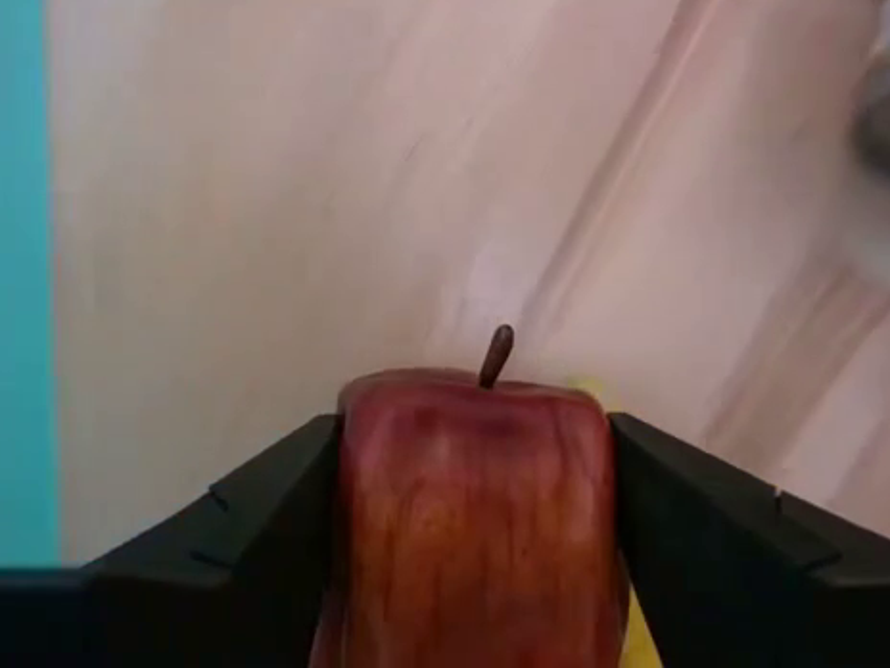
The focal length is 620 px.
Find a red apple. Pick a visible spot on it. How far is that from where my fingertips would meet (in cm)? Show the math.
Where the fingertips would meet: pixel (477, 437), depth ≈ 11.0 cm
Red apple: pixel (480, 582), depth ≈ 8.4 cm
Forward = object depth - fingertip depth = 8.4 - 11.0 = -2.6 cm
Right of the fingertips ≈ -0.2 cm
Down from the fingertips ≈ 1.6 cm
Distance = sqrt(forward^2 + right^2 + down^2) = sqrt((-2.6)^2 + (-0.2)^2 + 1.6^2) = 3.1 cm
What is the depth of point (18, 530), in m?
0.14
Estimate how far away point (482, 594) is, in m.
0.08
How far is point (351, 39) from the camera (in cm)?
14.4
